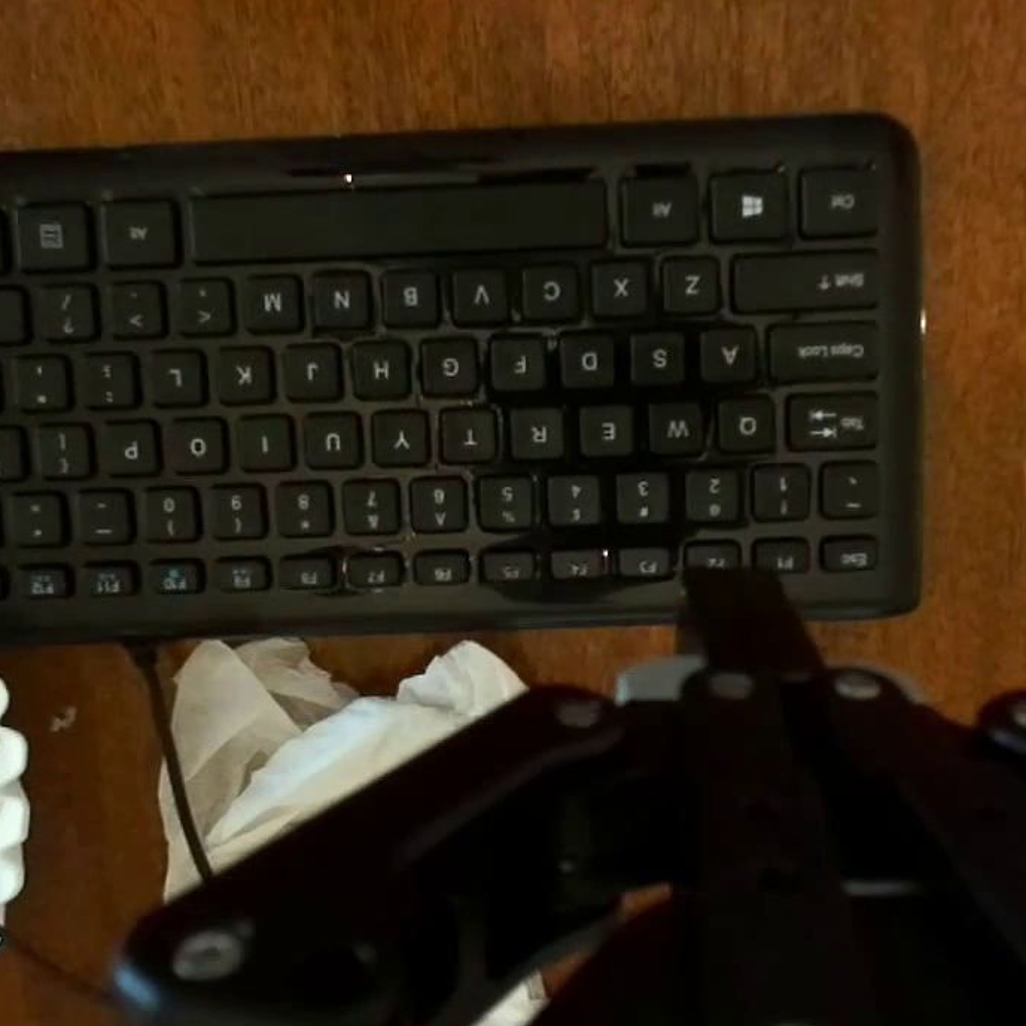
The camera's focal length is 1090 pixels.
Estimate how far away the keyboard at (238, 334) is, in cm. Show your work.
Physical size ≈ 13.5 cm
Edge pixels: (232, 143), (249, 633)
Apparent size = sqrt((249 - 232)^2 + (633 - 143)^2) = 490 px
Depth = focal length * physical size / apparent size = 1090 * 13.5 / 490 = 30.0 cm
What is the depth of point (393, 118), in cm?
30.2
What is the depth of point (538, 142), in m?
0.290
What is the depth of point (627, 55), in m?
0.297
